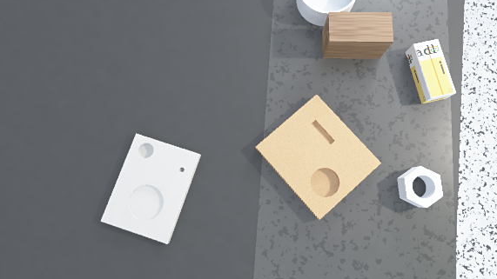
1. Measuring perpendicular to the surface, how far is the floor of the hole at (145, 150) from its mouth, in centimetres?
0.6
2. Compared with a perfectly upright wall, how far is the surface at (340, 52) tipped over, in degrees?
0
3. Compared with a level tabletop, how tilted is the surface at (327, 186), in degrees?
0
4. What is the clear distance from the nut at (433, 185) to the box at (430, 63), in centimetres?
7.7
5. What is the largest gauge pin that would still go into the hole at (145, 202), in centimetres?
3.9
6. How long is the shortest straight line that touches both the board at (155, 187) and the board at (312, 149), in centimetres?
6.3
